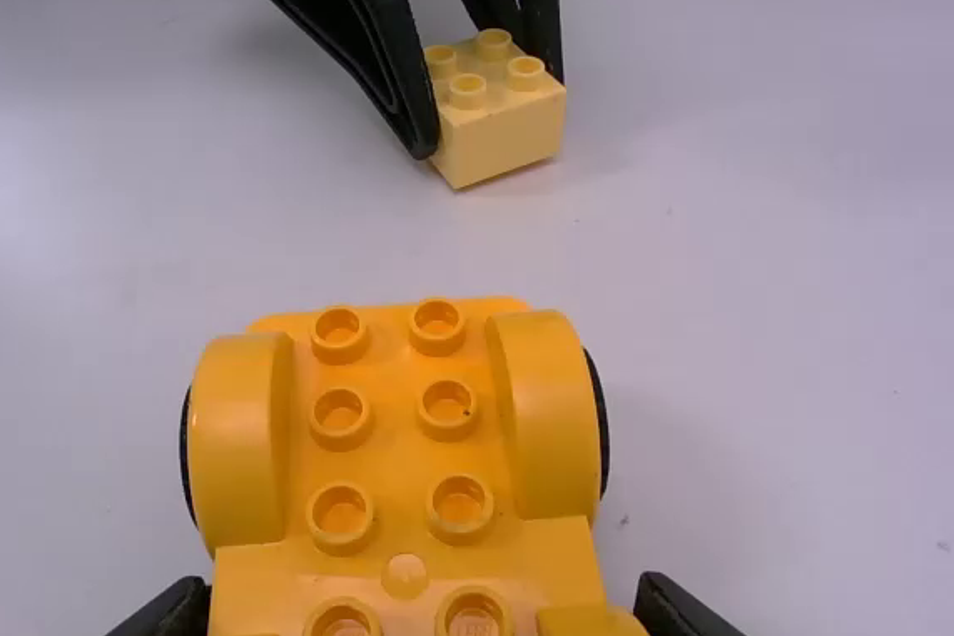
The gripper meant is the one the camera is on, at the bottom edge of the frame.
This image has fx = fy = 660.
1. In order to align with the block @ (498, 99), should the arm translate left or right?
Right.
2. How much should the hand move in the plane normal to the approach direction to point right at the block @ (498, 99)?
Right: 0.7 inches, then up: 2.5 inches.
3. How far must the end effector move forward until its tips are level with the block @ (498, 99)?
4.2 inches.
